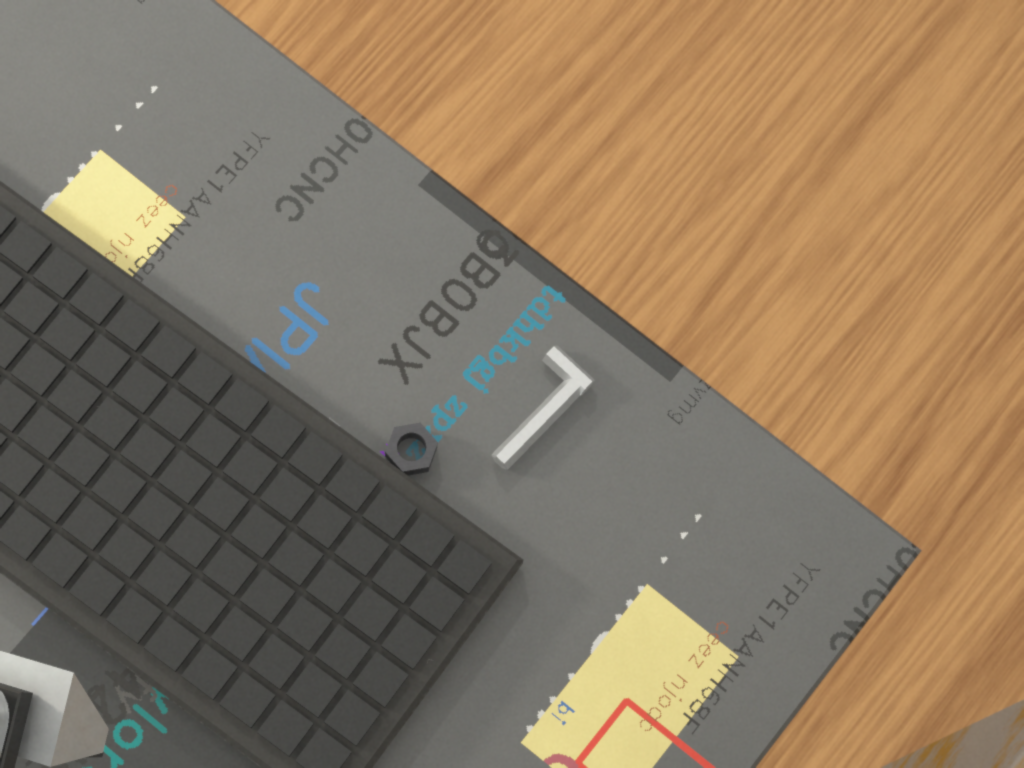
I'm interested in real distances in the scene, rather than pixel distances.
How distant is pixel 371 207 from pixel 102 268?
0.118 meters

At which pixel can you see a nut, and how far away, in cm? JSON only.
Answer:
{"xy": [419, 435], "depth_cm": 97.3}

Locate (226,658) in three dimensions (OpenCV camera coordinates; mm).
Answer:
(-115, 110, 940)

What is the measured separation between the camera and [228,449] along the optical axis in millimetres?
959

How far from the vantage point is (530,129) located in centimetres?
202.8

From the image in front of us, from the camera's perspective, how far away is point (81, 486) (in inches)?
37.59

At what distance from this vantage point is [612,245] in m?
2.005

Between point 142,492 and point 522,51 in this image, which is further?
point 522,51

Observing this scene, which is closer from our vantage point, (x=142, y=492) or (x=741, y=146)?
(x=142, y=492)

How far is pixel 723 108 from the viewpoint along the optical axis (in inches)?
80.43

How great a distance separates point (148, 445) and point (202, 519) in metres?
0.038

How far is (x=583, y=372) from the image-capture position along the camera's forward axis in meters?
0.986

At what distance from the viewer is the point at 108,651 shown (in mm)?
940

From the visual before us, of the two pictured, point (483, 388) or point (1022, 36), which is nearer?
point (483, 388)

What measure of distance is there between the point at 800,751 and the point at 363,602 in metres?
1.023

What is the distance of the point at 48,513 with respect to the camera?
948mm

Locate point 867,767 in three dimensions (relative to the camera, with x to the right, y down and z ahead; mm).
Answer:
(289, 312, 1902)

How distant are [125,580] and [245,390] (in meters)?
0.092
